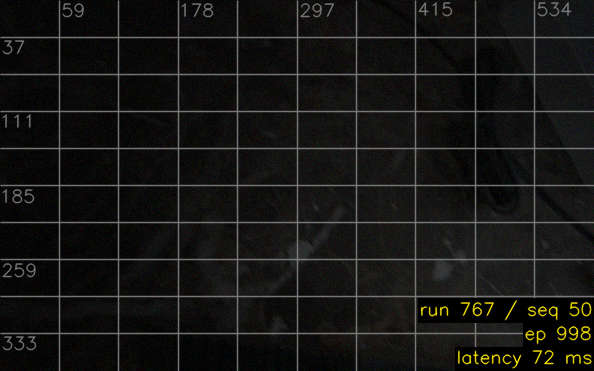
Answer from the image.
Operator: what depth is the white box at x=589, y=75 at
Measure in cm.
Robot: 20.8
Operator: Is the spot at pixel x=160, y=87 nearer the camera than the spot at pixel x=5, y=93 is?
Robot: No
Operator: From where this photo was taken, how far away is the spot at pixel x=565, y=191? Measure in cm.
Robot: 22.0
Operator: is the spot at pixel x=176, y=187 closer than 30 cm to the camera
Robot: Yes
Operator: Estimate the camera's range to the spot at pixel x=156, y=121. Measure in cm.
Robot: 11.6
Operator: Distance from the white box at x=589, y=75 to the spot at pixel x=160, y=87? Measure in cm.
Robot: 20.0
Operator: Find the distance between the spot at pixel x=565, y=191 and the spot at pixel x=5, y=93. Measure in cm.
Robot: 24.4
